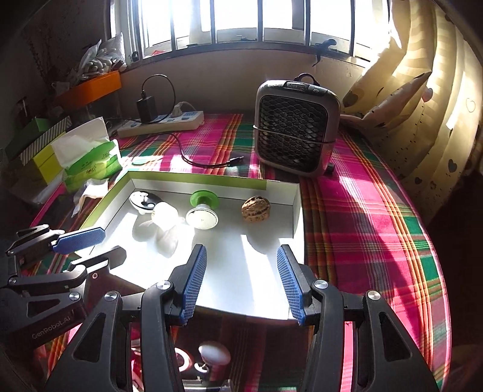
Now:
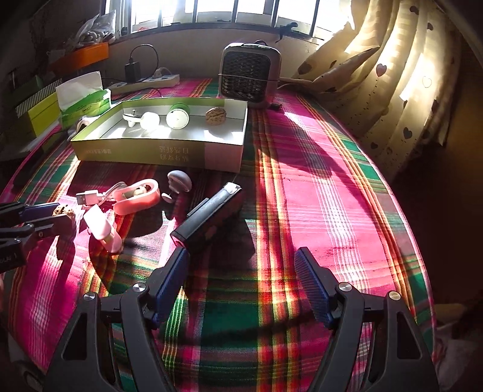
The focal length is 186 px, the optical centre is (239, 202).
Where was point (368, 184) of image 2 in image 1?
[426, 291]
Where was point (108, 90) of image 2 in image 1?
[115, 142]
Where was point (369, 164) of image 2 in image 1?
[430, 252]
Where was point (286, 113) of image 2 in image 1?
[341, 179]
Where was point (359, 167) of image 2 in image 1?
[421, 266]
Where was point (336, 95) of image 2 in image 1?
[385, 130]
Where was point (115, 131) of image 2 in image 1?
[124, 217]
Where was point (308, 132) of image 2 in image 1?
[371, 216]
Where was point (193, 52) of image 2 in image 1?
[217, 81]
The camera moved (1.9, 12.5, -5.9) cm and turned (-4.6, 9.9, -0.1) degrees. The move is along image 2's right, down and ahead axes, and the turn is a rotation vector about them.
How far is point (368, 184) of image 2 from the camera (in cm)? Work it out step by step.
In image 1: (426, 291)
Lens distortion: too large to triangulate
Depth by eye: about 22.0 cm
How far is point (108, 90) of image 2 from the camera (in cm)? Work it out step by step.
In image 1: (115, 142)
Lens distortion: too large to triangulate
Depth by eye: about 29.8 cm
